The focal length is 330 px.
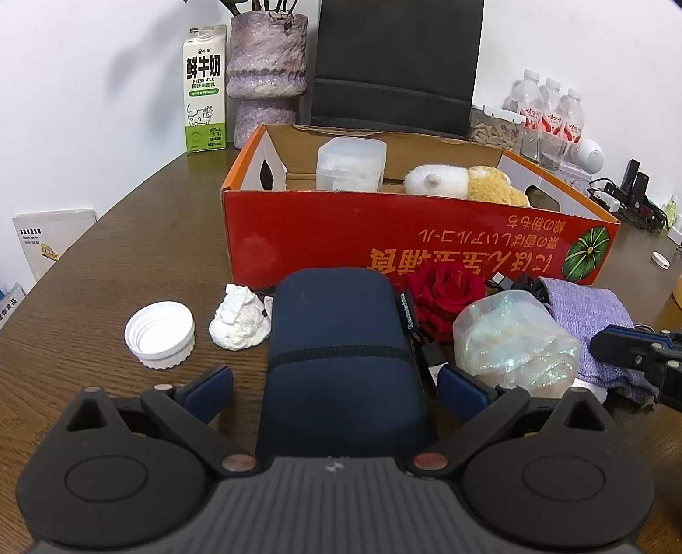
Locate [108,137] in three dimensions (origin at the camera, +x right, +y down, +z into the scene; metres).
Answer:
(-0.534, -0.328, 0.561)

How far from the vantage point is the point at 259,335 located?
0.18 metres

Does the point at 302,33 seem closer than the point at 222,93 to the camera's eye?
Yes

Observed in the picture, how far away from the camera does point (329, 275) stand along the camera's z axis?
18.3cm

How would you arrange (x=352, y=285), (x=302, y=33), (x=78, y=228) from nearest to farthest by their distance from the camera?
(x=352, y=285)
(x=302, y=33)
(x=78, y=228)

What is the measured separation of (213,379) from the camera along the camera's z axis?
0.390 ft

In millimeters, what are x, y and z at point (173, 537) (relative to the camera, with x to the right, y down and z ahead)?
(-26, 40, 33)

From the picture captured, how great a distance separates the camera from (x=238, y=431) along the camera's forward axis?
0.13 m

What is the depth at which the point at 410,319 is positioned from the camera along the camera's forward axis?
16.2 cm

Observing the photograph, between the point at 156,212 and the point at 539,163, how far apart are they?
60.5 centimetres

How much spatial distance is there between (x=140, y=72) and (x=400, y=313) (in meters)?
0.71

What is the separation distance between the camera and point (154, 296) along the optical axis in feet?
0.67

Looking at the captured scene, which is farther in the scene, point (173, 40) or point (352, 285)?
point (173, 40)

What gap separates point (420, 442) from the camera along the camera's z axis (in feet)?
0.36

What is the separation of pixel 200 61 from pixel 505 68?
571mm

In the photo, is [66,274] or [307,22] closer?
[66,274]

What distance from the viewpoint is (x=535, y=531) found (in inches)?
1.30

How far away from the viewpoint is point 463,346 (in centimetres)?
14.0

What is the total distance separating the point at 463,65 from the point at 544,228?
1.199 feet

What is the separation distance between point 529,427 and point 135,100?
79.1 centimetres

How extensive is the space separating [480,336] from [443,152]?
327 mm

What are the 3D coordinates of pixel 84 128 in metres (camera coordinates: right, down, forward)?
(-0.608, -0.362, 0.538)

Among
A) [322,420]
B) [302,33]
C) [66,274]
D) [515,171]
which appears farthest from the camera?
[302,33]
